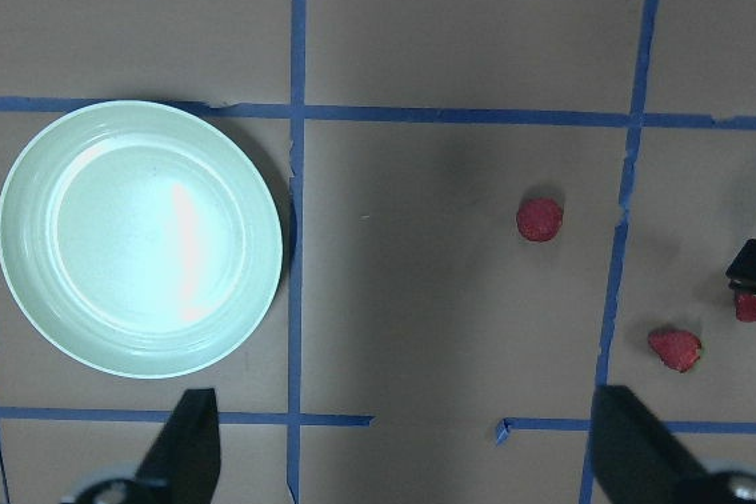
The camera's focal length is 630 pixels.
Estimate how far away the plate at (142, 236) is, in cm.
42.1
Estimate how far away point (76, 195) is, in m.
0.438
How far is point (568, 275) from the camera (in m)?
0.462
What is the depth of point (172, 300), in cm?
45.7
